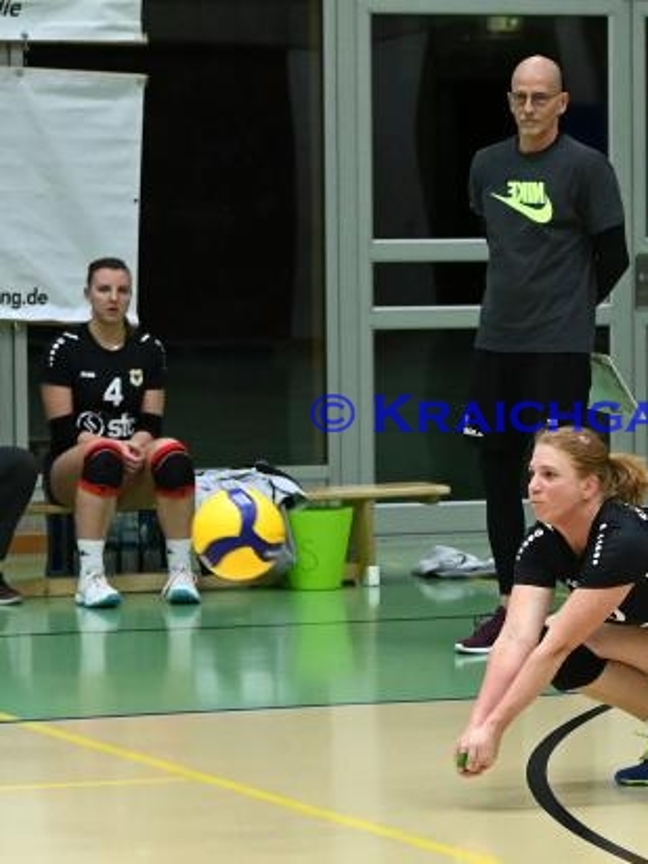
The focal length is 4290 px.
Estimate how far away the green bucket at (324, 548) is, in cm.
1754.1
